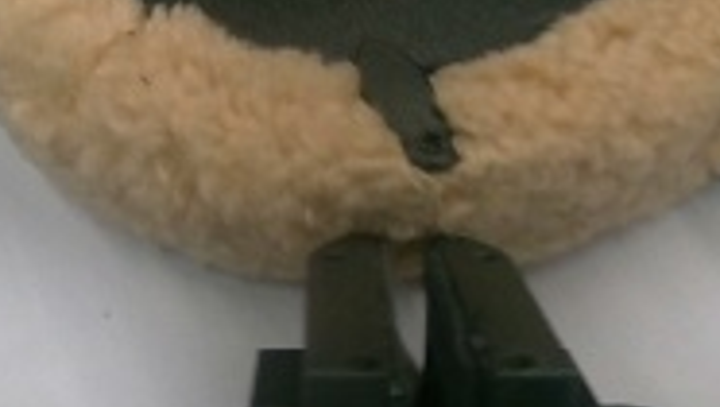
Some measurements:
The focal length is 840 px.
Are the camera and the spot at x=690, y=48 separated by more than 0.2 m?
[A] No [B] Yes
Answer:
A
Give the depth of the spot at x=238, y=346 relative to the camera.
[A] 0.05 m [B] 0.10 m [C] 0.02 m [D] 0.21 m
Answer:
B
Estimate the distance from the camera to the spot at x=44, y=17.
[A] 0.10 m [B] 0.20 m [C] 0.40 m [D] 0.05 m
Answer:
A
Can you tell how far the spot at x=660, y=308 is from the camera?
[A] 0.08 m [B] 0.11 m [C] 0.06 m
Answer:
B
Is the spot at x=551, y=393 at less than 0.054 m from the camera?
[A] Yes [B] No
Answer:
B
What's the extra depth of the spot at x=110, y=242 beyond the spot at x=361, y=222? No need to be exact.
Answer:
0.03 m
